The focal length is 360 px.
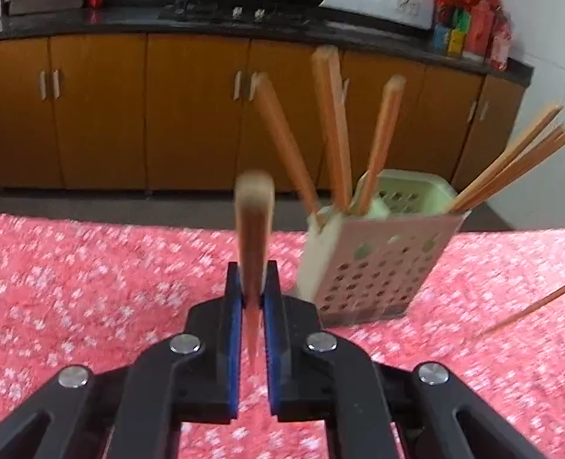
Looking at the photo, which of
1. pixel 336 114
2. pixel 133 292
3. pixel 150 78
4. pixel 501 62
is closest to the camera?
pixel 336 114

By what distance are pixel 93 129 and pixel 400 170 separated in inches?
53.96

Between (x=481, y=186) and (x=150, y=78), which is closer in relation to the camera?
(x=481, y=186)

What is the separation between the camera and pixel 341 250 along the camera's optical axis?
27.1cm

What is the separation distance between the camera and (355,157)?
1562 millimetres

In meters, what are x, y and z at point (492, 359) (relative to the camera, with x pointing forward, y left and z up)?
(0.327, -0.229, -0.147)

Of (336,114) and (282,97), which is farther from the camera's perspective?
(282,97)

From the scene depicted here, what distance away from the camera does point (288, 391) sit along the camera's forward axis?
73mm

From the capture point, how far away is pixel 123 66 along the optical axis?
107.7cm

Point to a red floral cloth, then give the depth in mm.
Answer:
(19, 301), 279 mm

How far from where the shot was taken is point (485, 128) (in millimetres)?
1620

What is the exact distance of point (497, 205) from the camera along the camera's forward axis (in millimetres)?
1865

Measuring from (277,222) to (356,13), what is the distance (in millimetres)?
1184

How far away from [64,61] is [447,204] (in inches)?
50.50

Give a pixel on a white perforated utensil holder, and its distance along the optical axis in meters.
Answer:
[377, 266], 0.298 meters

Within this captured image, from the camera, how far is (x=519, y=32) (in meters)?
1.483

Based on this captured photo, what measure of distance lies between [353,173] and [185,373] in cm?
160.5

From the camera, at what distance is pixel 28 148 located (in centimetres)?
116.1

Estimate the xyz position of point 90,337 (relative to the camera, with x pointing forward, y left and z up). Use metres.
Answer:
(0.276, 0.165, -0.100)

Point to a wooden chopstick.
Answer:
[254, 225]
